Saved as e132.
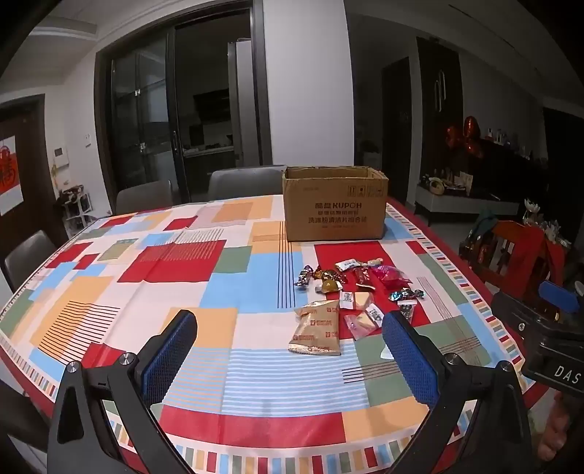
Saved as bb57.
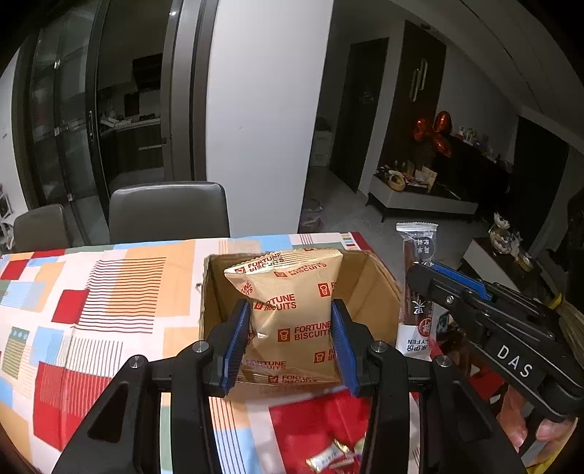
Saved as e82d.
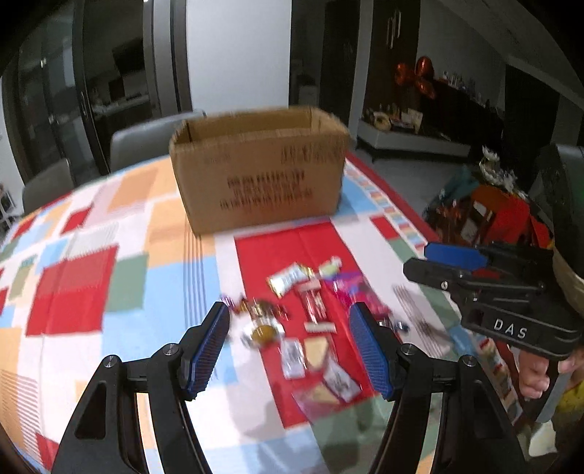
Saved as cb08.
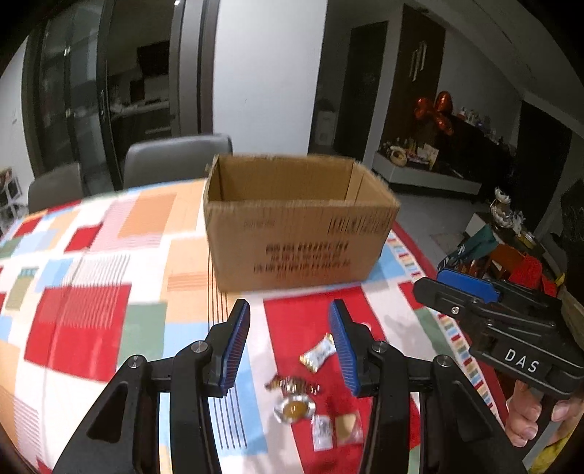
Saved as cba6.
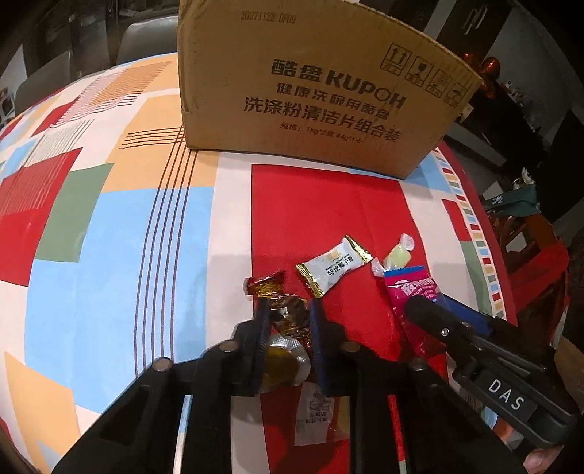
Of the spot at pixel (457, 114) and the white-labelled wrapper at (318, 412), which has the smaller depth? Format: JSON {"answer": "white-labelled wrapper at (318, 412)"}
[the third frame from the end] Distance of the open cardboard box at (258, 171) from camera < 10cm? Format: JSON {"answer": false}
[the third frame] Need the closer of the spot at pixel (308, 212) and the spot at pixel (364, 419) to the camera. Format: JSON {"answer": "spot at pixel (364, 419)"}
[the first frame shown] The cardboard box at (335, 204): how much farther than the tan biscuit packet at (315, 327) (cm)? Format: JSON {"answer_cm": 19.6}
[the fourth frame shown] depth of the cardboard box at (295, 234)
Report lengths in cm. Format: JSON {"answer_cm": 25.1}
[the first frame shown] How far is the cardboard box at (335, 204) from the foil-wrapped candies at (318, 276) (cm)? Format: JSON {"answer_cm": 17.0}
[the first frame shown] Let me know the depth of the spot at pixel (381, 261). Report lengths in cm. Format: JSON {"answer_cm": 42.8}
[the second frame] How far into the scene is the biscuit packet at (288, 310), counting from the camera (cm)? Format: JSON {"answer_cm": 10.2}
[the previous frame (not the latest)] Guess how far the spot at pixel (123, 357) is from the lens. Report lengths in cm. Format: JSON {"answer_cm": 21.0}
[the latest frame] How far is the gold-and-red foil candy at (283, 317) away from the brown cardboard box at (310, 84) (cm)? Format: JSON {"answer_cm": 15.5}
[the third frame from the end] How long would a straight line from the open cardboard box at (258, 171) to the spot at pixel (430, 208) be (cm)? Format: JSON {"answer_cm": 50.2}
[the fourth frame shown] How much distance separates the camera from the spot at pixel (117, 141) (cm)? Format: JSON {"answer_cm": 226.4}
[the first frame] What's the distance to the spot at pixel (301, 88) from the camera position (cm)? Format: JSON {"answer_cm": 124.1}
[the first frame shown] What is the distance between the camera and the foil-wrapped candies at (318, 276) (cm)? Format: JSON {"answer_cm": 40.2}
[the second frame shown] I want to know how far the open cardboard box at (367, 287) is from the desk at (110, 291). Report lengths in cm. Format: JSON {"answer_cm": 50.3}
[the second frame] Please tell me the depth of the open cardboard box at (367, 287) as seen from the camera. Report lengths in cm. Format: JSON {"answer_cm": 32.4}
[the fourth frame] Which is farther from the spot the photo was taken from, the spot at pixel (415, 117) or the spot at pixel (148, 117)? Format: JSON {"answer": "spot at pixel (148, 117)"}
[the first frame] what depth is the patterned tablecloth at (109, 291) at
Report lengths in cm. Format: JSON {"answer_cm": 37.9}
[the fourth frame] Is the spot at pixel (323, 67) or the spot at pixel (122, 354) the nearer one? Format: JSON {"answer": "spot at pixel (122, 354)"}
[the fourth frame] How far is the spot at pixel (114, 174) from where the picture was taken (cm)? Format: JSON {"answer_cm": 115.8}
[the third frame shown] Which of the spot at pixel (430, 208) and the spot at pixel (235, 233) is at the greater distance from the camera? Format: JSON {"answer": "spot at pixel (430, 208)"}
